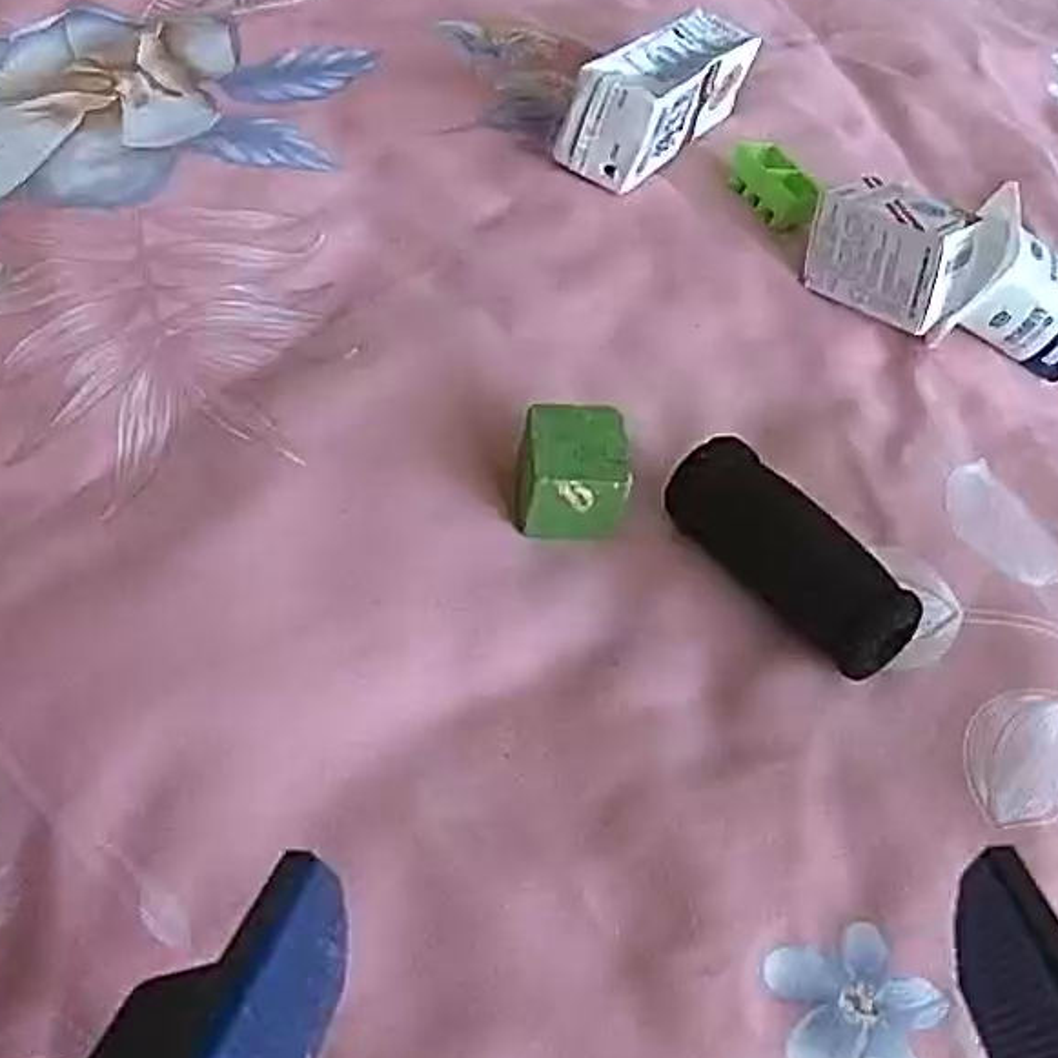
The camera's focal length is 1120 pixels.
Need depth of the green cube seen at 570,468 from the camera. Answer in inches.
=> 12.8 in
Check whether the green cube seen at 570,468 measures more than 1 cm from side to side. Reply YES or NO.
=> YES
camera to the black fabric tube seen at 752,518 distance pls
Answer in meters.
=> 0.336 m
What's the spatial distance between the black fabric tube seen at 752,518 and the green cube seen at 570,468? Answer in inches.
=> 2.2 in
